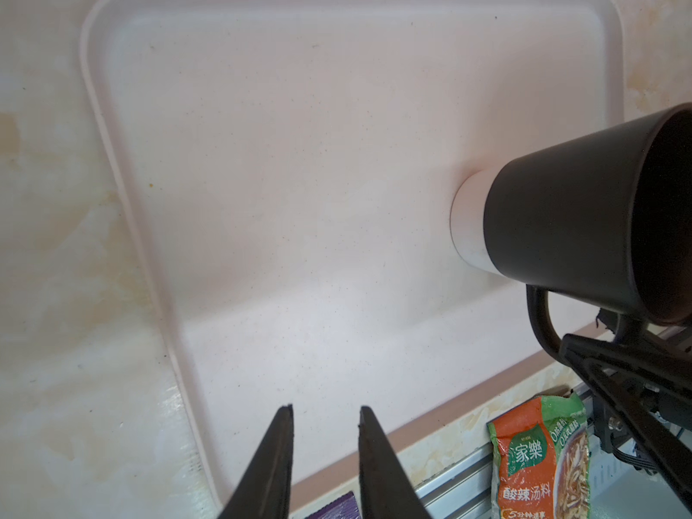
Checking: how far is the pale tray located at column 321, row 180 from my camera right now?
about 170 millimeters

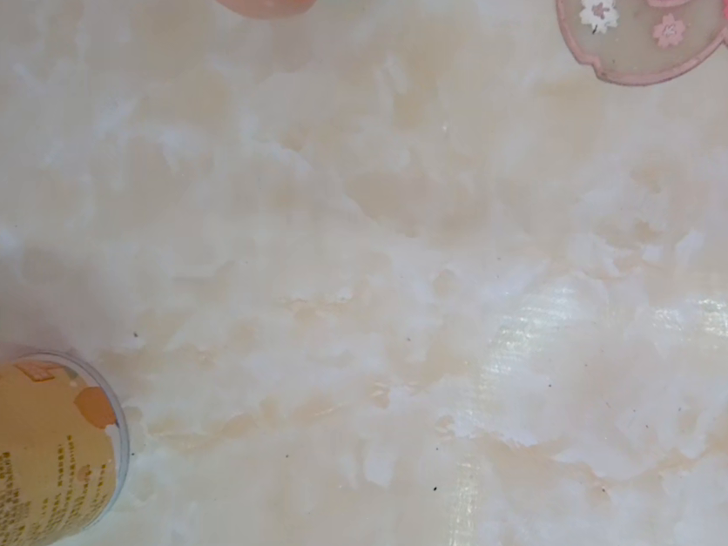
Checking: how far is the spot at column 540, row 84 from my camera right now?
about 212 millimeters

